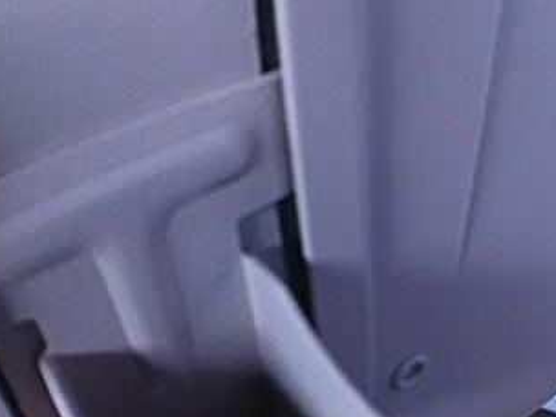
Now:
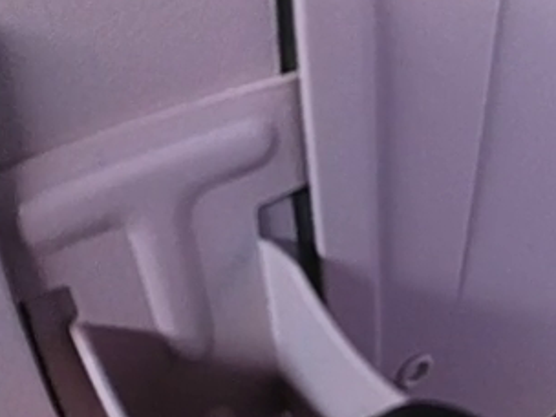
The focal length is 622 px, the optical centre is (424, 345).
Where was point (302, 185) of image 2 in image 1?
moved
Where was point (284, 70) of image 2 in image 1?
moved
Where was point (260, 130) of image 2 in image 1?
moved
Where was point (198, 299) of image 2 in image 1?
moved
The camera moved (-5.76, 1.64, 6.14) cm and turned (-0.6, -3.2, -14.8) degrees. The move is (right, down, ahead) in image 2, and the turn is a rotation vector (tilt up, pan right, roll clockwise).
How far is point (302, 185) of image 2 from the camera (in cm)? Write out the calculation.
In image 1: it moved, so can't triangulate
Depth by eye ~ 8.5 cm
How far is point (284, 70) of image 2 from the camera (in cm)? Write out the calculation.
In image 1: it moved, so can't triangulate
Depth by eye ~ 7.6 cm
